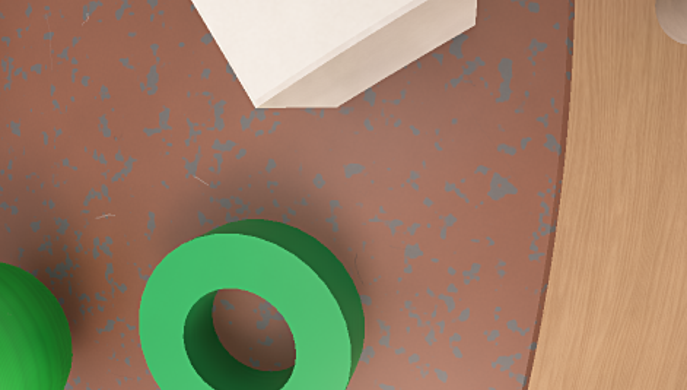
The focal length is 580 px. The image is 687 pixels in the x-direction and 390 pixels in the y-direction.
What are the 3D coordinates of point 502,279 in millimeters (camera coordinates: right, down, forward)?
(42, 22, 147)

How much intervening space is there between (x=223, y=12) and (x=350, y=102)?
0.063 meters

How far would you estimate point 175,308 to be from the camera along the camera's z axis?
5.79 inches

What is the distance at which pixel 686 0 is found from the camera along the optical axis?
0.561 meters

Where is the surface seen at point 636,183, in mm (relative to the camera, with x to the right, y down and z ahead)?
(395, -22, 712)

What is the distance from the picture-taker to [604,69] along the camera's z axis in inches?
27.61

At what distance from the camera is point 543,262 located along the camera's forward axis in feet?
0.472

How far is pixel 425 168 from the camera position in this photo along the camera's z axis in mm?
147

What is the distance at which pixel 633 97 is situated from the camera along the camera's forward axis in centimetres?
69.8

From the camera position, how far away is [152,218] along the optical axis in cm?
16.6

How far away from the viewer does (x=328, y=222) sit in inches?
6.08

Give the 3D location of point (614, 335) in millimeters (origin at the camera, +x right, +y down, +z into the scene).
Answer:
(389, 191, 745)

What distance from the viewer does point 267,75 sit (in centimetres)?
9.0
